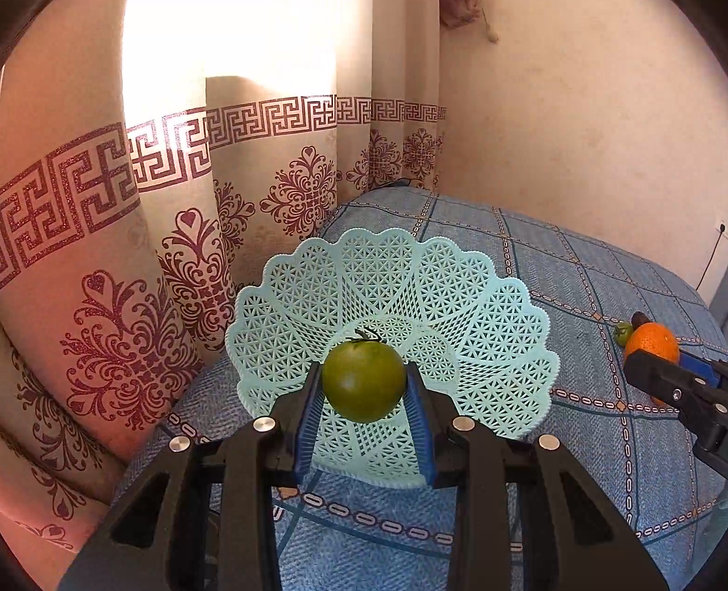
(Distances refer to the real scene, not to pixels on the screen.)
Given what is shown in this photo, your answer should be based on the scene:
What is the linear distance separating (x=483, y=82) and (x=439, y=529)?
1.20 meters

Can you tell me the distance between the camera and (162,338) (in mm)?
151

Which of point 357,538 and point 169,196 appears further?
point 169,196

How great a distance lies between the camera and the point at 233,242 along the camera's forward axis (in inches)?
13.92

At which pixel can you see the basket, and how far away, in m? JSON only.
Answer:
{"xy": [481, 320], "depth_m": 0.223}

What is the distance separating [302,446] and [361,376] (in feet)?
0.12

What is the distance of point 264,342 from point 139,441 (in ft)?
0.42

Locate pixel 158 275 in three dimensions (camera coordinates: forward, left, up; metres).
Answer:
(0.142, 0.125, 0.013)

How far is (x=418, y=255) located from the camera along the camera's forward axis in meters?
0.26

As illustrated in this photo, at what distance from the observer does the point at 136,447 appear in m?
0.14

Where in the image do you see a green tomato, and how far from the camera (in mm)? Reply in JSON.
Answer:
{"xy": [364, 381], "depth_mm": 102}

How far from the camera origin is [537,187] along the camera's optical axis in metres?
0.92

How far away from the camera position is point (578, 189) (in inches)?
33.05

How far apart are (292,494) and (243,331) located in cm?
10.5

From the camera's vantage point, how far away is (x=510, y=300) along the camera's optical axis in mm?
210

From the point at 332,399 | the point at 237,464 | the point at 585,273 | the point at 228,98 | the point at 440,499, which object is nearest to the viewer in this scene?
the point at 237,464

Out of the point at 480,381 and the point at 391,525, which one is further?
the point at 480,381

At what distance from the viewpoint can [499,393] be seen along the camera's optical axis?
17.2 centimetres

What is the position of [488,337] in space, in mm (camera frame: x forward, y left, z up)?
(213, -99, -33)
